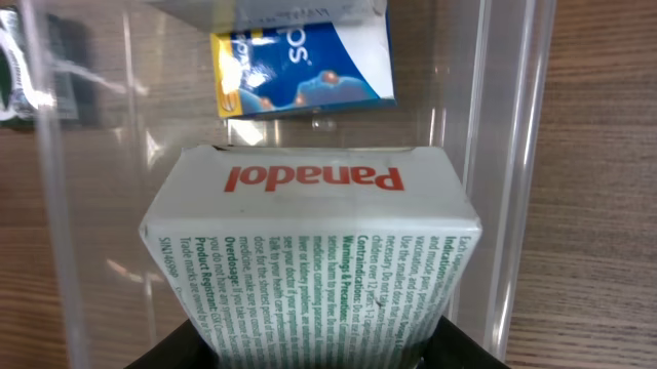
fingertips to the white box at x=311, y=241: 0.050 meters.
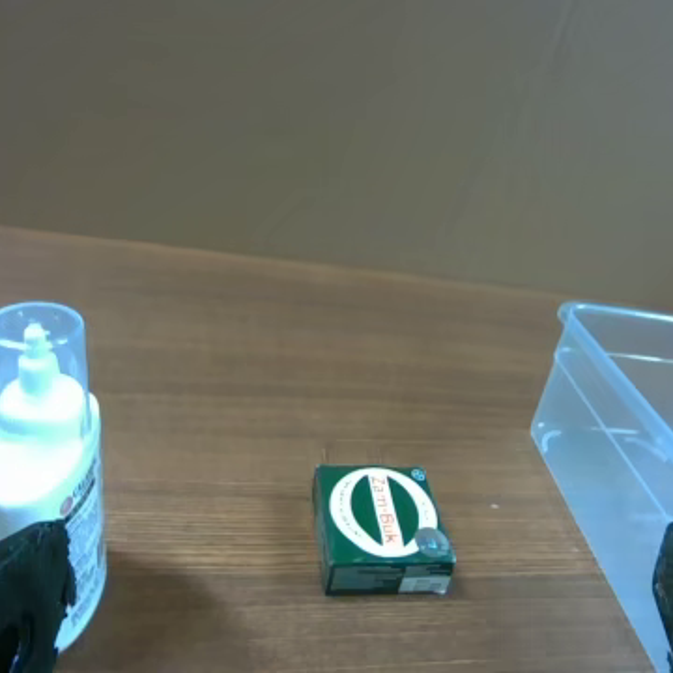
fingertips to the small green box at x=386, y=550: 0.203 meters.
